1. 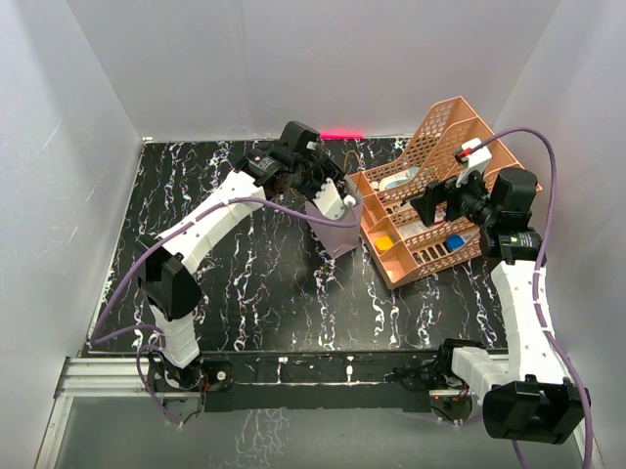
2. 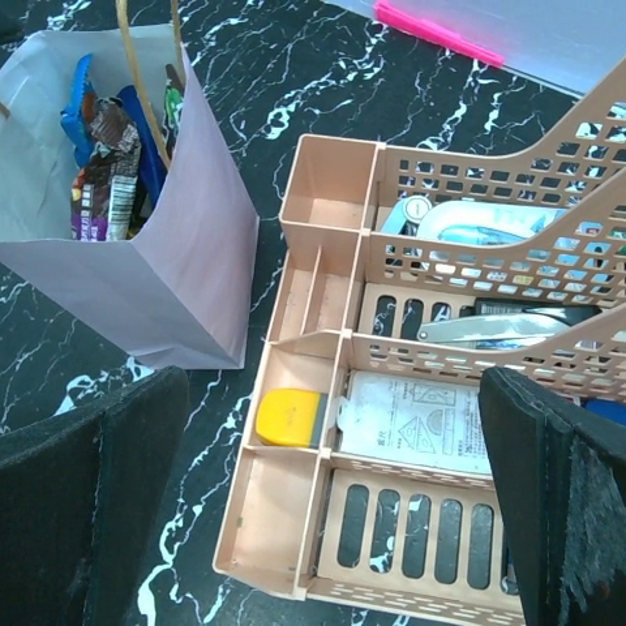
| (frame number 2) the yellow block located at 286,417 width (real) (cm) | 4.1 |
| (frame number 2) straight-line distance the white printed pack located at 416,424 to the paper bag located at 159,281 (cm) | 21.7 |
